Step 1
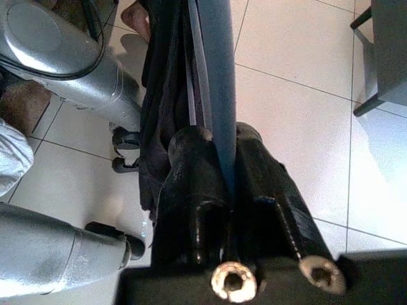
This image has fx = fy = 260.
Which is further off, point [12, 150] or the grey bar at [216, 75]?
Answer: point [12, 150]
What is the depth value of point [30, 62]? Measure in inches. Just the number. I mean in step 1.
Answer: 11.4
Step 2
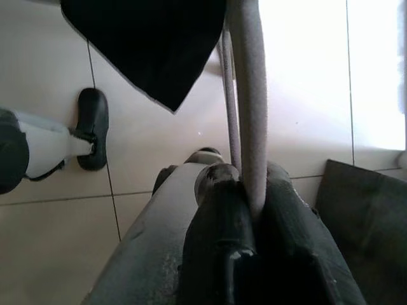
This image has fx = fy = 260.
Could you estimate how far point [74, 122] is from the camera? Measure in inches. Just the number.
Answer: 23.6
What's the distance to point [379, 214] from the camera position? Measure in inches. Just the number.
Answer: 20.2
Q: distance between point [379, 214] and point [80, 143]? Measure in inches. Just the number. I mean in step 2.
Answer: 23.6
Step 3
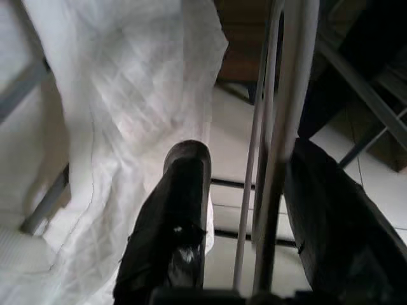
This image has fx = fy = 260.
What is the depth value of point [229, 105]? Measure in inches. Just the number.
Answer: 35.1
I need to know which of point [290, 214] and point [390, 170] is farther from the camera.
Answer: point [390, 170]
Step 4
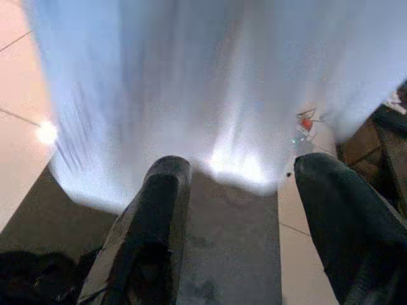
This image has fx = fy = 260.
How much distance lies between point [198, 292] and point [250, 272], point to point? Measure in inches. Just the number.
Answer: 4.1
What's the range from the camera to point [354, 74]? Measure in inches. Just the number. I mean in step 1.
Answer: 44.5
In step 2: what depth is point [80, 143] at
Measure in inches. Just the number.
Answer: 19.2
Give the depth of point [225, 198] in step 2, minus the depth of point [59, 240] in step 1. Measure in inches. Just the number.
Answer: -9.5
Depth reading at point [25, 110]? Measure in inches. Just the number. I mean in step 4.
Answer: 32.9
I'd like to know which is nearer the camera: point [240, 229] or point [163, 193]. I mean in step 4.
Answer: point [163, 193]
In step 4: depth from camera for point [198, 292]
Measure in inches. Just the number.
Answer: 15.3
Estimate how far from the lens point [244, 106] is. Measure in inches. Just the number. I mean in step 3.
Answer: 35.1
